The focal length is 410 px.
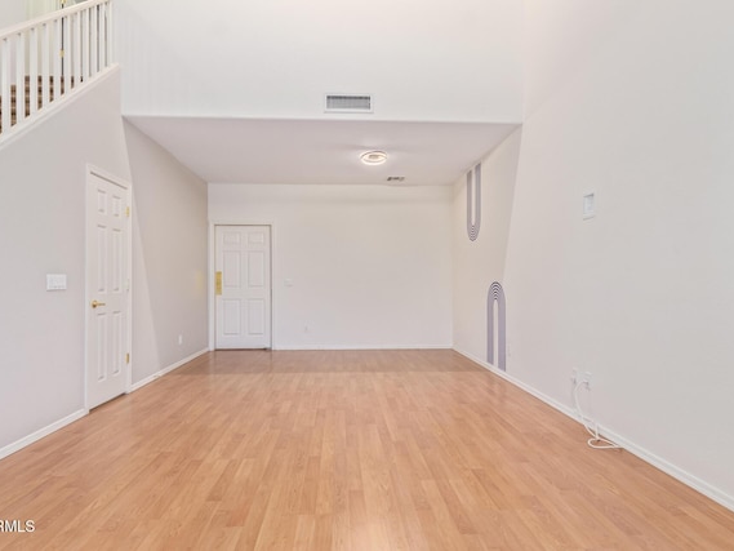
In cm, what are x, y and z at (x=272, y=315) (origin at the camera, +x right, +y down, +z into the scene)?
(-153, 65, 665)

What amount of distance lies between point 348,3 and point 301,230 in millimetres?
3370

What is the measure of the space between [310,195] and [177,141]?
242 centimetres

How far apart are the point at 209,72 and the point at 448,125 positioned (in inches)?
94.4

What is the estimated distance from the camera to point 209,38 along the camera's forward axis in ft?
13.0

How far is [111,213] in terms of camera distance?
3.75 metres

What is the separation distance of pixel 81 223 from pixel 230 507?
2588mm

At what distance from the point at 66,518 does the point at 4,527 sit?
0.78 ft

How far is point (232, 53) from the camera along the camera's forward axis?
3974mm

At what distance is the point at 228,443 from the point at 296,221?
4377 mm

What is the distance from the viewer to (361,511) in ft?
6.48

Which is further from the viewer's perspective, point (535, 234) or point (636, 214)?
point (535, 234)

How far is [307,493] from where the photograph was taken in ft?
7.00

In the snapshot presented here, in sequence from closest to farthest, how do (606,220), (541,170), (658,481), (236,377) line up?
1. (658,481)
2. (606,220)
3. (541,170)
4. (236,377)

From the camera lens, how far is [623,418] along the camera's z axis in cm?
277

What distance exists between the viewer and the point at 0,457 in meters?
2.46

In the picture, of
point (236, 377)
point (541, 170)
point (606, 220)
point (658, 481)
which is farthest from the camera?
point (236, 377)

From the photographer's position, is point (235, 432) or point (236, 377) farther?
point (236, 377)

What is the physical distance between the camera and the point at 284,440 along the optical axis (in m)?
2.84

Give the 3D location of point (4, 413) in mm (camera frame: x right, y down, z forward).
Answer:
(-2251, 857, 2507)

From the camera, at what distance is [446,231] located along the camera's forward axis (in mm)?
6804

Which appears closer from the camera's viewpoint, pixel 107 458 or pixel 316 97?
pixel 107 458

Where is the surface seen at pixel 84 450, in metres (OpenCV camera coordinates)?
(-1.84, 1.14, 2.64)
